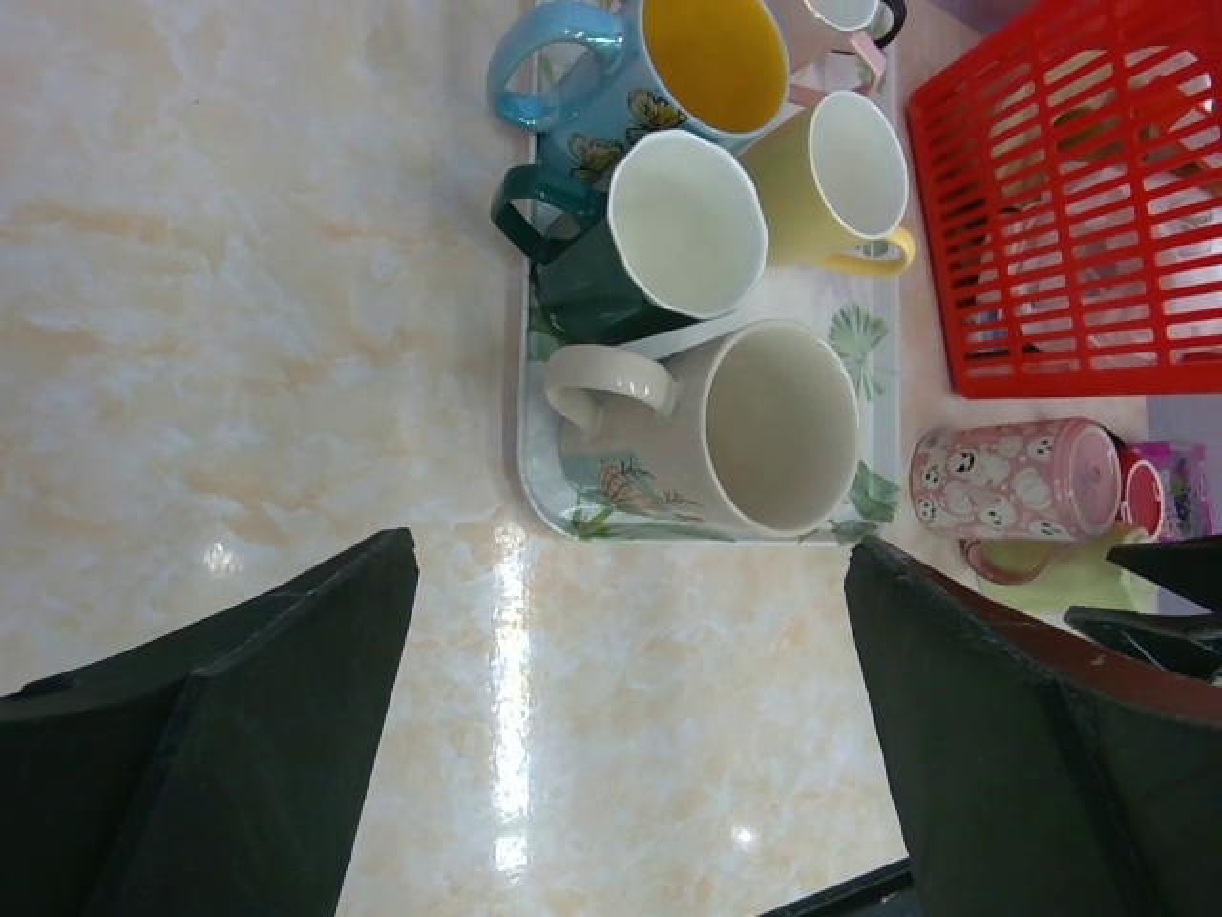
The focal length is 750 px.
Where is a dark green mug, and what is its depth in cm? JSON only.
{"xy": [659, 253], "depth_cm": 34.4}
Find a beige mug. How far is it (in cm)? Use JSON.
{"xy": [732, 440], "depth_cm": 39.4}
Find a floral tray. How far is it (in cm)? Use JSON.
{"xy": [850, 310], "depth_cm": 54.9}
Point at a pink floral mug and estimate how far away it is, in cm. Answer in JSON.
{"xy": [1037, 482], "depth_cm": 50.0}
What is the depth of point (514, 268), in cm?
40.8
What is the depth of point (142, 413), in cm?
31.0
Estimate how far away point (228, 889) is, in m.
0.08
